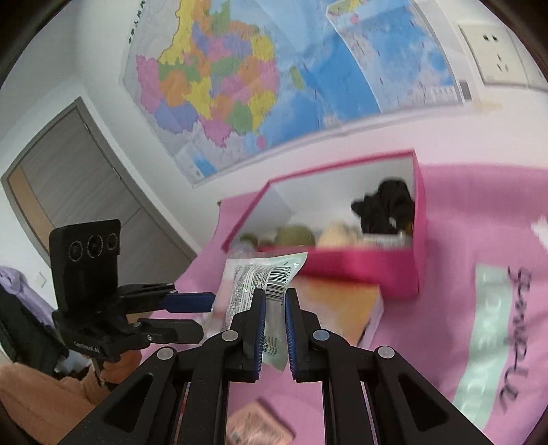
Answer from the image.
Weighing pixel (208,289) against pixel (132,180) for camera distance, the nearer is pixel (208,289).
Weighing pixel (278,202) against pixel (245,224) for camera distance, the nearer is pixel (245,224).
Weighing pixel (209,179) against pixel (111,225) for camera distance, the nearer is pixel (111,225).
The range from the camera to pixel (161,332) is twelve centimetres.
